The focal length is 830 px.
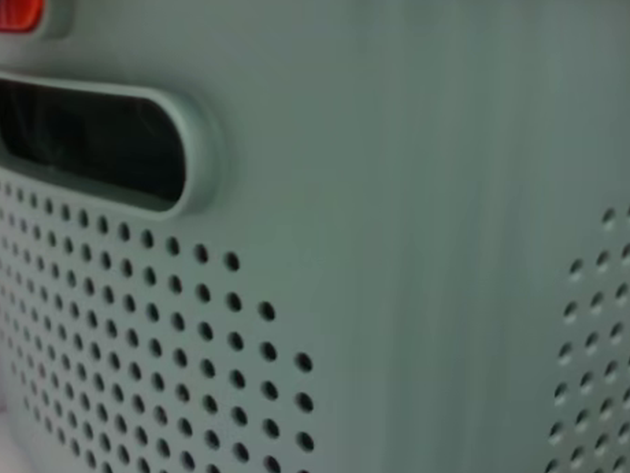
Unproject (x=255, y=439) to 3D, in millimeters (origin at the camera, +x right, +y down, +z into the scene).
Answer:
(-15, 52, 210)

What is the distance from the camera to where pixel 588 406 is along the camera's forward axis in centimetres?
22.2

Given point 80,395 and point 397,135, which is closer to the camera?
point 397,135

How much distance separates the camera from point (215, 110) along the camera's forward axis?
0.18 metres

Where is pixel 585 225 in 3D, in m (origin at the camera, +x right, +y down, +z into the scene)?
(0.062, -0.002, 0.196)

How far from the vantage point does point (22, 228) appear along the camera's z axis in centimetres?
27.0

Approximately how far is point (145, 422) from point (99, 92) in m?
0.10

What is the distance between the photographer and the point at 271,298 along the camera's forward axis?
19.2 cm

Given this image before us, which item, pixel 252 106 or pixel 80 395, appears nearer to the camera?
pixel 252 106

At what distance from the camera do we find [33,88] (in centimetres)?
24.1

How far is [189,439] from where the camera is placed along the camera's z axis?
0.23 m

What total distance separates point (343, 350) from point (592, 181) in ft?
0.22

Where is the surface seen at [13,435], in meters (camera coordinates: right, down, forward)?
(-0.123, 0.081, 0.337)

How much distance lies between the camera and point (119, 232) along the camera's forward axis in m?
0.22

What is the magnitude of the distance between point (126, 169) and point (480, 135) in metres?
0.10

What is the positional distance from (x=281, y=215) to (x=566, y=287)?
0.229 ft

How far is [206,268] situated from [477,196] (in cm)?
6.9

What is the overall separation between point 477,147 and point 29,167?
5.77 inches

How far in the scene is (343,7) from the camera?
16.1 centimetres

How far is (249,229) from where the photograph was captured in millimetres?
190
